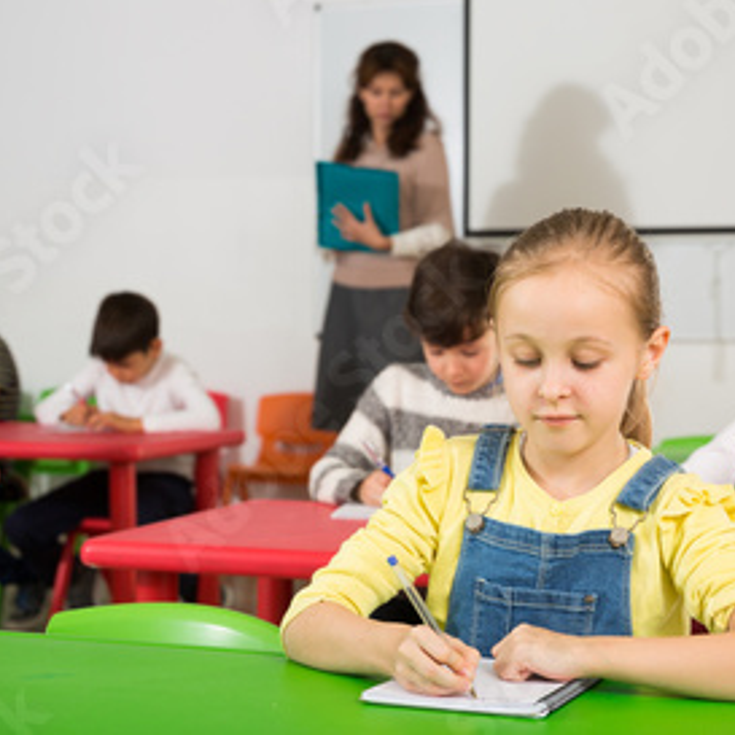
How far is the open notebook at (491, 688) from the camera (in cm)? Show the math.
Endpoints: (359, 698), (595, 682)
True size ≈ 18.3 cm
Size in the image = √((595 − 359)² + (698 − 682)²) = 237 px
Focal length ≈ 1370 px
Distance = focal length × true size ÷ size in the image = 1370 × 18.3 ÷ 237 = 105.8 cm
